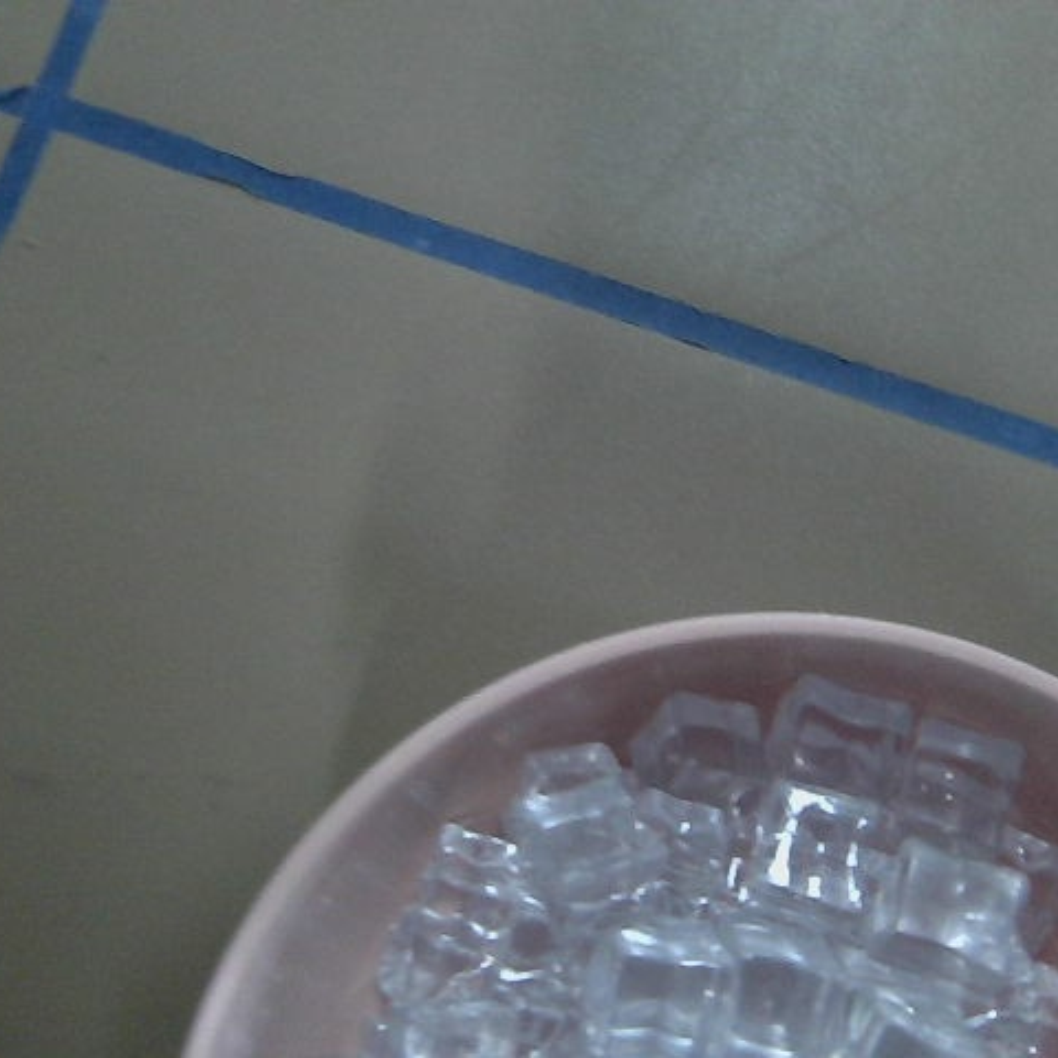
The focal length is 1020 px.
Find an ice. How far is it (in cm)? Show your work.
Pixel: (836, 737)
Endpoints: (773, 719), (900, 757)
Size in pixels = √((900 − 773)² + (757 − 719)²) = 133 px
True size ≈ 2.7 cm
Distance from the camera = focal length × true size ÷ size in pixels = 1020 × 2.7 ÷ 133 = 20.7 cm
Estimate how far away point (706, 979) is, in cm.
20.5
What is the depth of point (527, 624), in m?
0.27
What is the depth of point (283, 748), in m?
0.27
